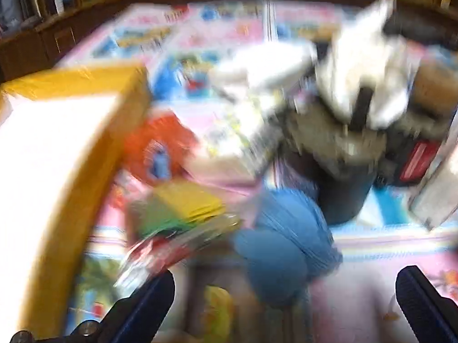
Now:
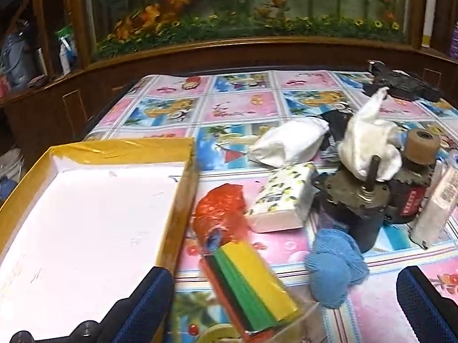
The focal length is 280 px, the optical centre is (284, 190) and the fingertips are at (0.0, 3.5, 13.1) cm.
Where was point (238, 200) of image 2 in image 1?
[174, 138]
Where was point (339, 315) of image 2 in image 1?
[289, 318]
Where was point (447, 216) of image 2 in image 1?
out of view
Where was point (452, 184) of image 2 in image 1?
out of view
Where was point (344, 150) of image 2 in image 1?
[323, 78]
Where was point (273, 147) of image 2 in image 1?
[238, 74]
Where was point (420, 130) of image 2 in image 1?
[437, 67]
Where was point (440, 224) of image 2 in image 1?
[454, 197]
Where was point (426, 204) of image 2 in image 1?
[440, 167]
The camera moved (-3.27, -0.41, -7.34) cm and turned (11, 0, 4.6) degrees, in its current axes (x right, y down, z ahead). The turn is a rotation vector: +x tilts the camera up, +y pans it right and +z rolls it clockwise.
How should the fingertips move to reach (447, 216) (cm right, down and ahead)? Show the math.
Match in image 1: out of view, so can't triangulate
Estimated depth ≈ 21.2 cm
Right of the camera ≈ 14.2 cm
Down from the camera ≈ 2.3 cm
From the fingertips = (right, down, depth) - fingertips = (14.2, 2.3, 21.2) - (0.0, 3.5, 13.1) = (14.2, -1.2, 8.1) cm
Between the fingers? no
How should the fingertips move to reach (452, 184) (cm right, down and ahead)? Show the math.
Match in image 1: out of view, so can't triangulate
Estimated depth ≈ 23.0 cm
Right of the camera ≈ 15.9 cm
Down from the camera ≈ -0.5 cm
From the fingertips = (right, down, depth) - fingertips = (15.9, -0.5, 23.0) - (0.0, 3.5, 13.1) = (15.9, -4.0, 9.9) cm
Between the fingers? no
